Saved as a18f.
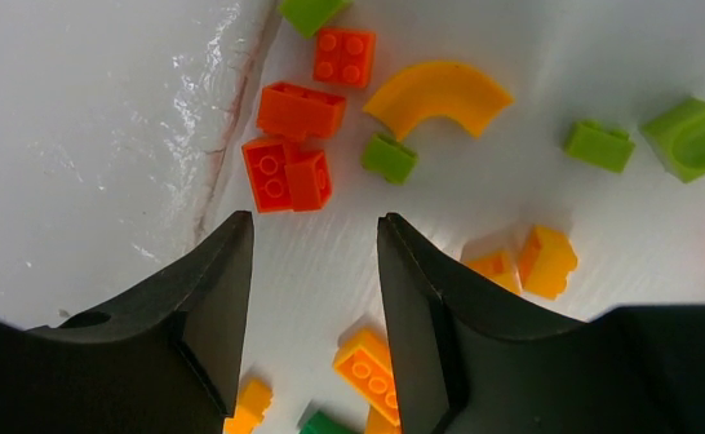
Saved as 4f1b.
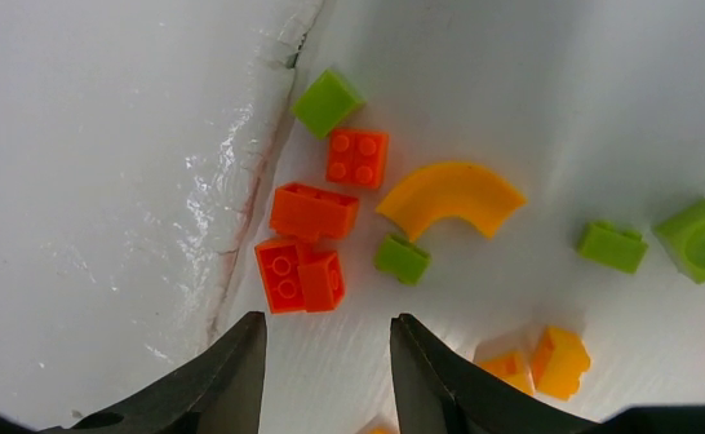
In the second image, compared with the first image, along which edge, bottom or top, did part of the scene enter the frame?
top
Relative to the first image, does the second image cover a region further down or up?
up
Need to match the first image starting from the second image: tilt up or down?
down
